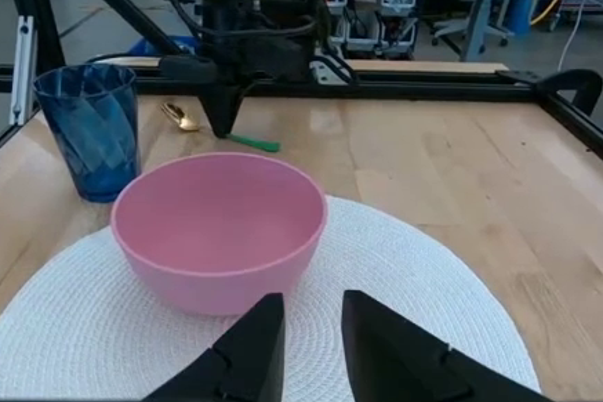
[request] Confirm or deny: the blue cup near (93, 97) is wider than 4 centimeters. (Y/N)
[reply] Y.
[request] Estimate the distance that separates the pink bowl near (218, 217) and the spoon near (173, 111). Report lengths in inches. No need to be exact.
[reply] 12 inches.
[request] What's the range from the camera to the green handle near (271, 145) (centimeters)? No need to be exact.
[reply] 54 centimeters.
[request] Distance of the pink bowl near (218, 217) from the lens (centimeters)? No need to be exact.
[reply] 39 centimeters.
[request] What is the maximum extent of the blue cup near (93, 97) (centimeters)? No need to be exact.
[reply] 13 centimeters.
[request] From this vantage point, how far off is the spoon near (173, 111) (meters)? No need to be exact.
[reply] 0.62 meters.
